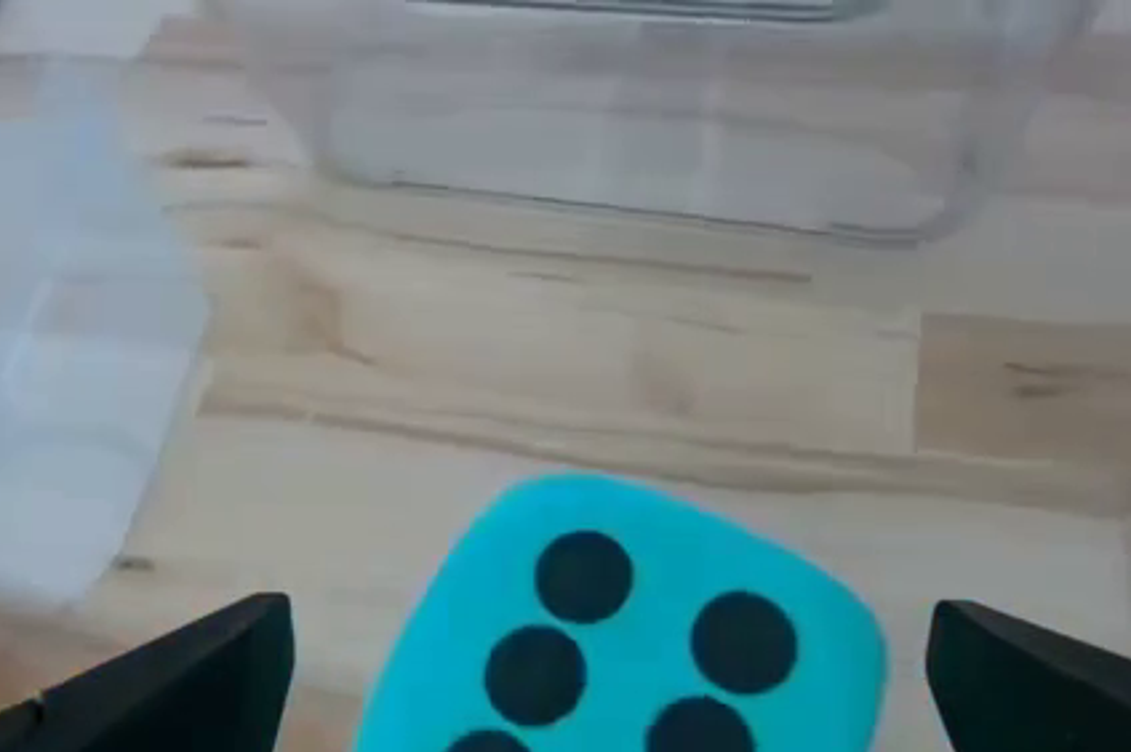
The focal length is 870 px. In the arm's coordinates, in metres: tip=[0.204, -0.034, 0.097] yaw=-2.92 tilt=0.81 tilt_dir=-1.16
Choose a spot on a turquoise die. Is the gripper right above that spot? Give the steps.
Turquoise die: pixel (614, 742)
Going straight down, the gripper lands at: (638, 685)
Gap right in the image ~ -0.004 m
Gap up in the image ~ -0.009 m
Image right, in the arm's axes = (cos(yaw), sin(yaw)) = (cos(-2.92), sin(-2.92)) = (-0.976, -0.220)
Image up, in the arm's axes = (-sin(yaw), cos(yaw)) = (0.220, -0.976)
Move = gap right * image right + gap up * image up = -0.004 * (-0.976, -0.220) + (-0.009) * (0.220, -0.976) = (0.002, 0.010) m
Target = tip + move = (0.204, -0.034) + (0.002, 0.010) = (0.206, -0.024) m
Length of the move = sqrt(0.002**2 + 0.010**2) = 0.010 m
Lined up (within 0.02 m)? 0.010 < 0.02, so yes
